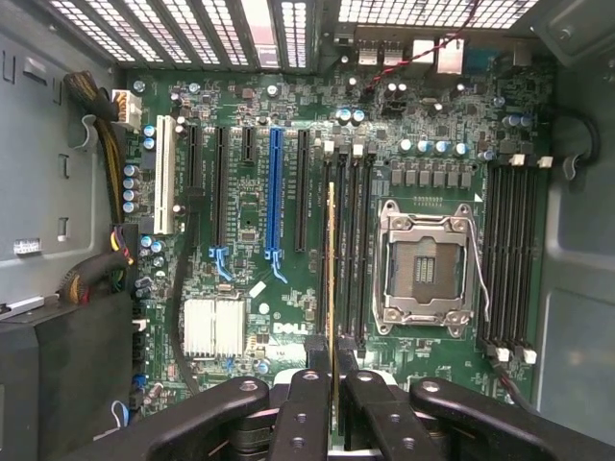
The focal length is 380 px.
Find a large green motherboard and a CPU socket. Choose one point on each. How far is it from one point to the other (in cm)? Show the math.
Large green motherboard: at (464, 117), depth ~ 28.3 cm
CPU socket: at (424, 261), depth ~ 28.5 cm
Gap across the image ~ 11.3 cm
Depth gap = 28.5 - 28.3 = 0.2 cm
Straight-line distance = sqrt(gap across the image**2 + depth gap**2) = sqrt(11.3**2 + 0.2**2) = 11.3 cm
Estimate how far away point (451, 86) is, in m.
0.279
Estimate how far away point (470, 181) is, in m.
0.282
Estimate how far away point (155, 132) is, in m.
0.278
